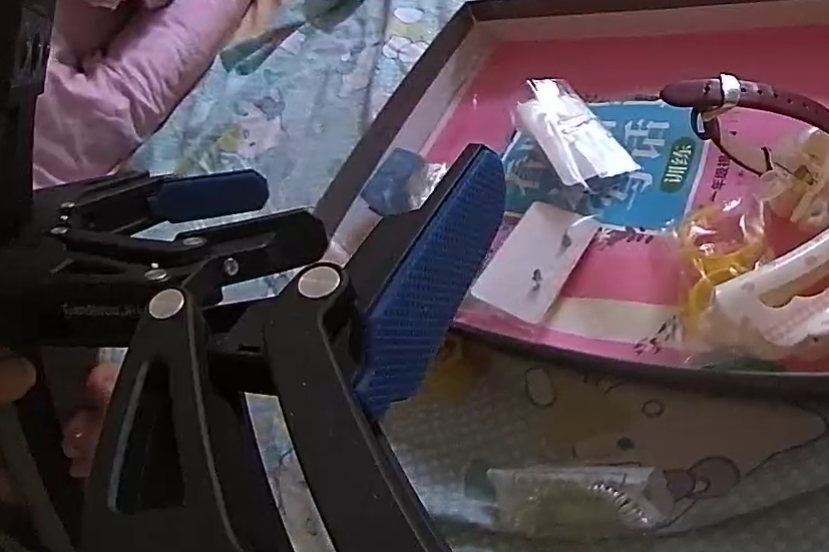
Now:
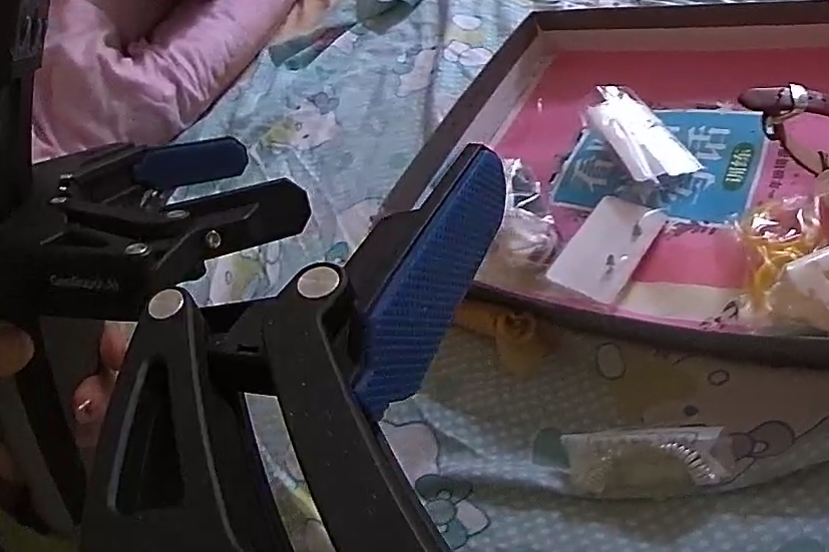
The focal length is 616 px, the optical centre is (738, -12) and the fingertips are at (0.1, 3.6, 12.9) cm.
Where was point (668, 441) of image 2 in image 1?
[596, 483]
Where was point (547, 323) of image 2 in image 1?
[474, 343]
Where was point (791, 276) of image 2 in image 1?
[721, 302]
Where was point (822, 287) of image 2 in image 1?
[758, 313]
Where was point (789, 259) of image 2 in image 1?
[726, 277]
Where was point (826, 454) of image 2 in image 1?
[773, 497]
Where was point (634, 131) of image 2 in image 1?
[564, 129]
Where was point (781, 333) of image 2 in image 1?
[715, 363]
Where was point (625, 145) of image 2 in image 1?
[553, 145]
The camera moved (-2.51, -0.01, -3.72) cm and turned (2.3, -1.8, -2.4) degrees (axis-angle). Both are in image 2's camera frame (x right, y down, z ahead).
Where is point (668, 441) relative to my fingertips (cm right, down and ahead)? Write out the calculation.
Same point in image 1: (596, 483)
Lens distortion: too large to triangulate
Estimated depth ~ 19.0 cm
Right of the camera ~ -2.7 cm
Down from the camera ~ 17.6 cm
From the fingertips = (right, down, depth) - fingertips = (-2.7, 17.6, 19.0) - (0.1, 3.6, 12.9) = (-2.8, 14.0, 6.1) cm
Would the fingertips close on that exact spot? no
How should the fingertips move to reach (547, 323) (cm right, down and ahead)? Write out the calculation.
Same point in image 1: (474, 343)
Lens distortion: too large to triangulate
Estimated depth ~ 26.0 cm
Right of the camera ~ -9.4 cm
Down from the camera ~ 16.5 cm
From the fingertips = (right, down, depth) - fingertips = (-9.4, 16.5, 26.0) - (0.1, 3.6, 12.9) = (-9.5, 12.9, 13.1) cm
Would the fingertips close on that exact spot? no
